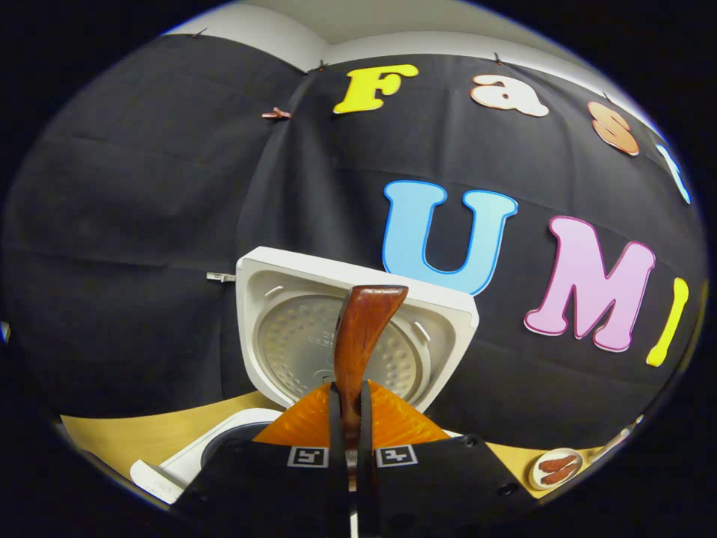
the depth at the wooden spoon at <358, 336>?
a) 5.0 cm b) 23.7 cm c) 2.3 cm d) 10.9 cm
d

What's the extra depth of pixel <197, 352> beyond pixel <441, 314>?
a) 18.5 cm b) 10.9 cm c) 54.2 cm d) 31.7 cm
c

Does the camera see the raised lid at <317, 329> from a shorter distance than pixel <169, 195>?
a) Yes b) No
a

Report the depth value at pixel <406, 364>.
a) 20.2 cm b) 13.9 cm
a

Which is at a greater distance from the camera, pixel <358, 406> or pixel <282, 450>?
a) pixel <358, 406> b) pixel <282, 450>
a

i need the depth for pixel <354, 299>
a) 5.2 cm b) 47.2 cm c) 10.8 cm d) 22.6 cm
c

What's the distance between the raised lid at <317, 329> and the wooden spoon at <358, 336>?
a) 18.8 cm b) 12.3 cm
b

